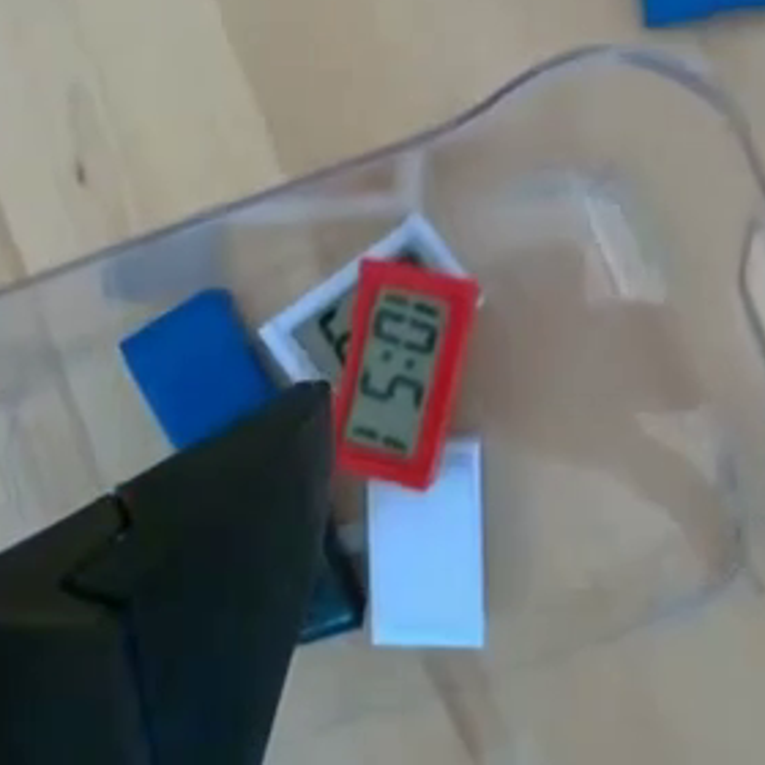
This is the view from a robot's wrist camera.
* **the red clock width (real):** 1.3 inches
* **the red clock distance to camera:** 10.1 inches
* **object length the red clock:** 2.4 inches
